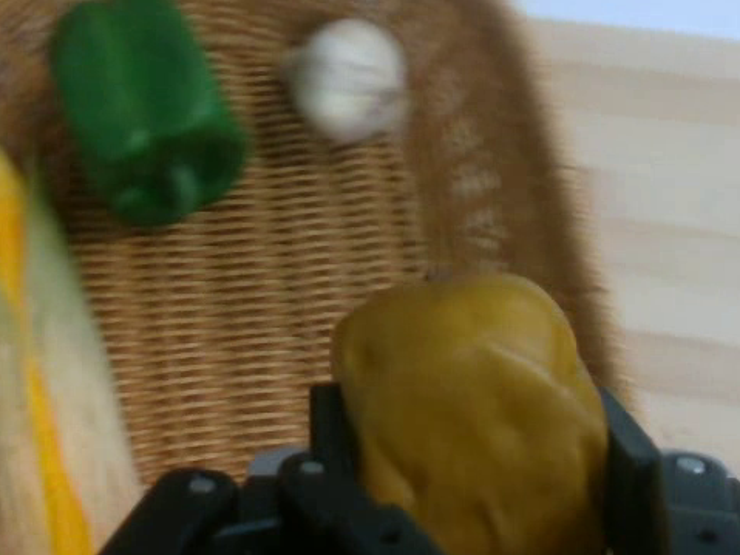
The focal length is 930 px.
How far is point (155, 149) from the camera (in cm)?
34.5
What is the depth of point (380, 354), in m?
0.160
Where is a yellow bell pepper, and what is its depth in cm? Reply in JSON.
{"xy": [473, 408], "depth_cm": 14.9}
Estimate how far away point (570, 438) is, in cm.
14.8
